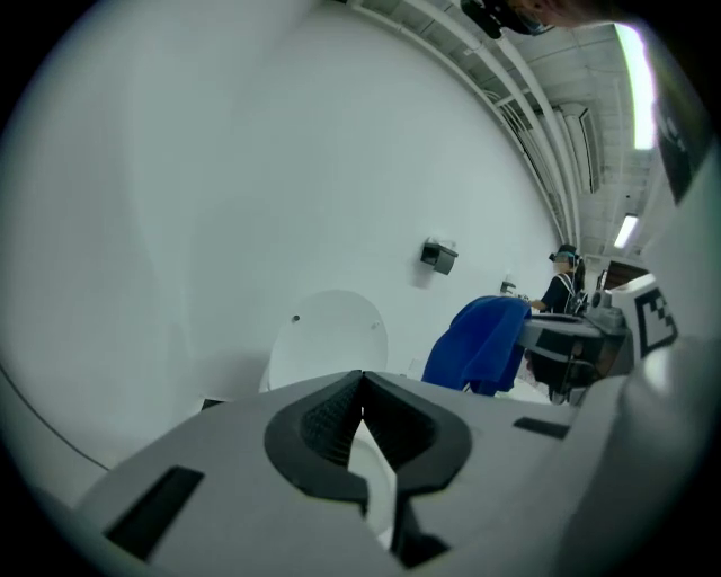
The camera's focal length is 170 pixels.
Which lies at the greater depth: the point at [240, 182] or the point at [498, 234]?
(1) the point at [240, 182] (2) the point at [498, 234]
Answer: 2
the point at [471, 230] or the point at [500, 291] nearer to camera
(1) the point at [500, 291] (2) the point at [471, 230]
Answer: 2
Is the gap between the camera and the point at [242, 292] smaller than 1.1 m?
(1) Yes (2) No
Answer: 1
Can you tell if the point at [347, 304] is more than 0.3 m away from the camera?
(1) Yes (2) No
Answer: 1
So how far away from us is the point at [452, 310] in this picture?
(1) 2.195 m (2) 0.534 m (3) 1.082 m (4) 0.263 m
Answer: 3
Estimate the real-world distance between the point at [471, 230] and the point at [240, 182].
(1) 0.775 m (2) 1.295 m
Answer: 2
